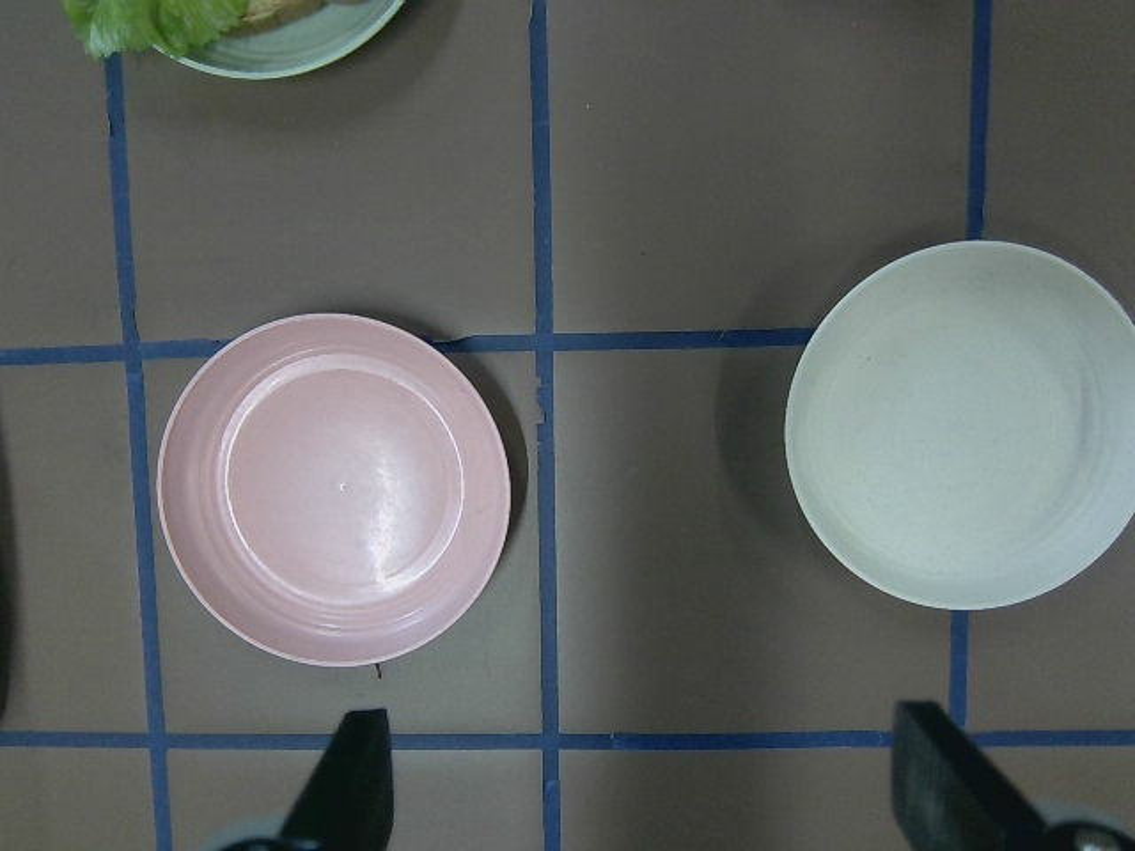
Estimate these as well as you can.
(1) Would the pale pink plate near column 334, row 490 go between two walls 44 centimeters apart?
Solution: yes
(2) What depth does the camera see the pale pink plate near column 334, row 490 at?
Solution: 48.8 centimeters
(3) Need depth of the cream-white plate near column 967, row 428 from the camera.
Solution: 46.6 centimeters
